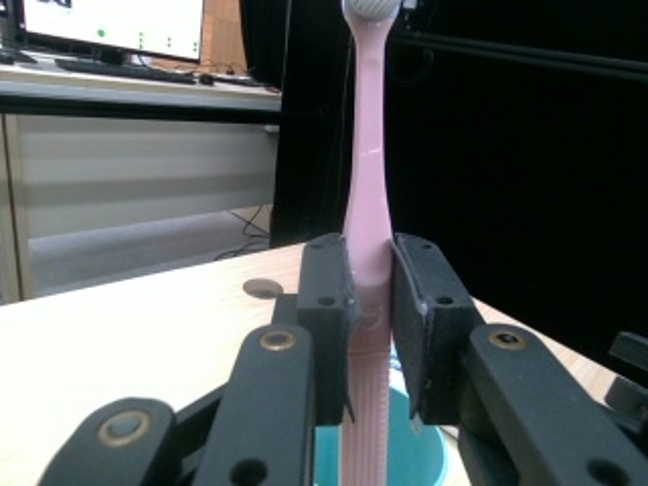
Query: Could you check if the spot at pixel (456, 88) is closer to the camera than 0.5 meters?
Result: No.
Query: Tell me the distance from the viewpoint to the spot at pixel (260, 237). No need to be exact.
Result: Somewhere near 220 centimeters.
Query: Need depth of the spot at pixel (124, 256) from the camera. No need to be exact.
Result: Roughly 167 centimeters from the viewpoint.
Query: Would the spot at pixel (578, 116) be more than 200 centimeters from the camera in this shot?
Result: No.
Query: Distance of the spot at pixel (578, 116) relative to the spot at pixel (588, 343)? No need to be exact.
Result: Estimated: 58 centimeters.
